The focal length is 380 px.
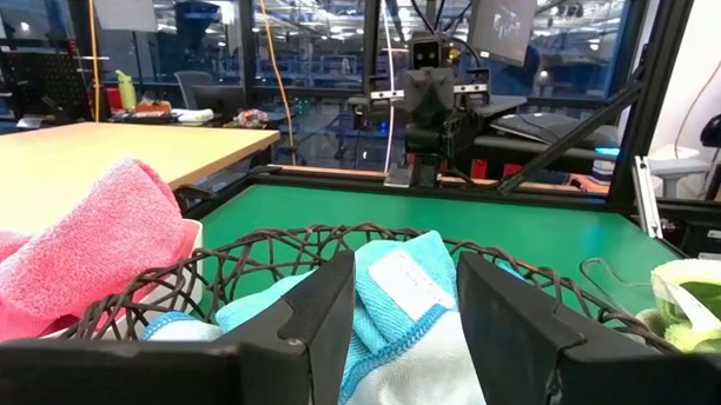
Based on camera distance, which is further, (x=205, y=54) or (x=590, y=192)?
(x=205, y=54)

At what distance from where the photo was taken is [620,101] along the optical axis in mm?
645

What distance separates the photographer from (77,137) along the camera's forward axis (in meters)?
1.13

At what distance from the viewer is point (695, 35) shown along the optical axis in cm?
235.4

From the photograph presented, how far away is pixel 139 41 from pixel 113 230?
374.1 cm

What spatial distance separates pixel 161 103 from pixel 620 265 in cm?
249.1

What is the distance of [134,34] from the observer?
3273mm

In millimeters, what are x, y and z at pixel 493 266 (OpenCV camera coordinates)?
(32, 16, 93)

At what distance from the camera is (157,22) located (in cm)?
323.0

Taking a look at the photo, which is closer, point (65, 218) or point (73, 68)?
point (65, 218)

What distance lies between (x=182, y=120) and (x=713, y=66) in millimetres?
3242

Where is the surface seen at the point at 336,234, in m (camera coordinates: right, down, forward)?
(-0.020, 0.027, 0.317)

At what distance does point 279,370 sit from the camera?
0.157 ft

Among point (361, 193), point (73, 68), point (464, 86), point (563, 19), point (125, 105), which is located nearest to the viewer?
point (464, 86)

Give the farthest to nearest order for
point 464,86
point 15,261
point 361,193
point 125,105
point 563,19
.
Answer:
point 563,19, point 125,105, point 361,193, point 464,86, point 15,261

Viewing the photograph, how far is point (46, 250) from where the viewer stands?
27.0 centimetres

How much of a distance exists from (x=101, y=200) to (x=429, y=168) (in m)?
0.57

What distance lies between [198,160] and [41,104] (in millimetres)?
1814

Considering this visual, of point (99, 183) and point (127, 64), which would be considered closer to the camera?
point (99, 183)

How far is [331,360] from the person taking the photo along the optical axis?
2.99 inches

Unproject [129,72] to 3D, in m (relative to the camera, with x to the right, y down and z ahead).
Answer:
(-2.041, -1.148, 3.347)

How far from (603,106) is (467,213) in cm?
30.1

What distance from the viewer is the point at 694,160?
128.4cm
